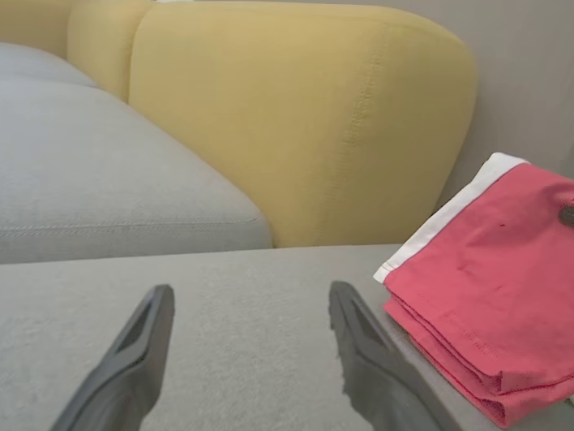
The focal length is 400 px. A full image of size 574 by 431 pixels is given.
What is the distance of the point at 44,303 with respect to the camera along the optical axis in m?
0.261

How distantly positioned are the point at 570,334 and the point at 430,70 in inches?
18.88

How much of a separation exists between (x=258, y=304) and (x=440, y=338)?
0.140 m

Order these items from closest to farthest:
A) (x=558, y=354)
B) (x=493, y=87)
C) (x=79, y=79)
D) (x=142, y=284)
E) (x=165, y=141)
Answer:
(x=558, y=354)
(x=142, y=284)
(x=493, y=87)
(x=165, y=141)
(x=79, y=79)

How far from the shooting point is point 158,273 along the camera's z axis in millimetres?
343

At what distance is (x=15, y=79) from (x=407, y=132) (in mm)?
1132

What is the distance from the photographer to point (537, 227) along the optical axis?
305 mm

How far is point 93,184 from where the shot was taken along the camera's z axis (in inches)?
21.28

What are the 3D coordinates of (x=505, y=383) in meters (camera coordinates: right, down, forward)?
(0.143, 0.110, 0.259)

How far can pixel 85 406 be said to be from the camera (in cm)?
6.4

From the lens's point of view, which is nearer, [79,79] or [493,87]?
[493,87]

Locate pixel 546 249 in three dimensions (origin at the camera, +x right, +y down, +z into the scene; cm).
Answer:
(18.5, 2.5, 29.7)

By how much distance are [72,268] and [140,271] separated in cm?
5.7

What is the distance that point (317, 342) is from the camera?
0.949 feet

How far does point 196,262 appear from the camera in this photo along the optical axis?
38.1cm

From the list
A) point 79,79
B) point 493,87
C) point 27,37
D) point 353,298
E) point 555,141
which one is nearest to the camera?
point 353,298

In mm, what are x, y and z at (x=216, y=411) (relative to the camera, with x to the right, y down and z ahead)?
(-39, 109, 207)

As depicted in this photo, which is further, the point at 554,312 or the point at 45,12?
the point at 45,12

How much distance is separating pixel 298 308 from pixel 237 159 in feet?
1.809

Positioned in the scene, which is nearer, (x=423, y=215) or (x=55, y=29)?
(x=423, y=215)

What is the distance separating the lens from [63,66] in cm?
173.4

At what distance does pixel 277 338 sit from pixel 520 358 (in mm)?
163

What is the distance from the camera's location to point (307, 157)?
2.192 feet
